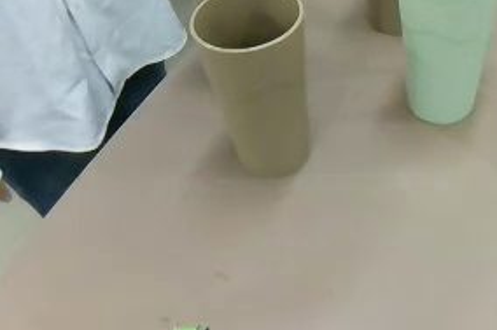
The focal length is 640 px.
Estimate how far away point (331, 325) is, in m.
0.475
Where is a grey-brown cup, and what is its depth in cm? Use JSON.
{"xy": [245, 28], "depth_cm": 52.3}
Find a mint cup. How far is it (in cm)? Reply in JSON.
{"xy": [452, 25], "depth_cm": 50.2}
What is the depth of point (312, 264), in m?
0.513
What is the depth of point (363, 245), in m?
0.521
